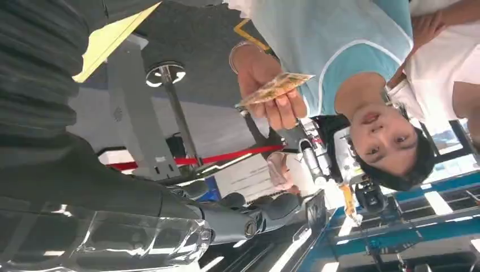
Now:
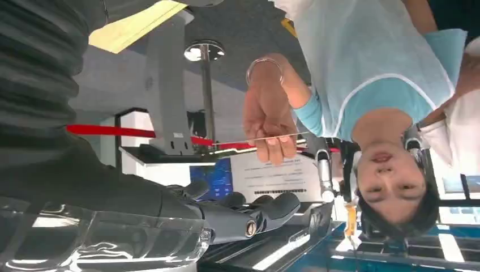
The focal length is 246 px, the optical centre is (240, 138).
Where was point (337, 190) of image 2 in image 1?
[327, 173]
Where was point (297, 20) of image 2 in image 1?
[253, 16]
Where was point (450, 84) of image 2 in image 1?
[407, 37]
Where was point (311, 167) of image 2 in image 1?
[295, 164]
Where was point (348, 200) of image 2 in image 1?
[340, 180]
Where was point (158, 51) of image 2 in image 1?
[120, 80]
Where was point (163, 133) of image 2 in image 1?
[145, 160]
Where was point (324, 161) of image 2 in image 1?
[308, 150]
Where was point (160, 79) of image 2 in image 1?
[129, 107]
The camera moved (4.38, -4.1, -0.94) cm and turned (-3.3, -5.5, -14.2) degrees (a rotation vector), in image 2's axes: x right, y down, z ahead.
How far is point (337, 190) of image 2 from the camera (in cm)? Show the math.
Match in image 1: (327, 173)
Lens distortion: small
Corrected for the turn = (327, 173) rotated by (3.3, 5.5, 14.2) degrees = (343, 184)
Parallax in x = 343 - 337 = 6 px, too small to triangulate
Estimated depth ~ 190.3 cm
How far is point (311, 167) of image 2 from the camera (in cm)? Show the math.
Match in image 1: (295, 164)
Lens distortion: small
Corrected for the turn = (295, 164) rotated by (3.3, 5.5, 14.2) degrees = (313, 166)
Parallax in x = 313 - 311 = 2 px, too small to triangulate
Estimated depth ~ 829.9 cm
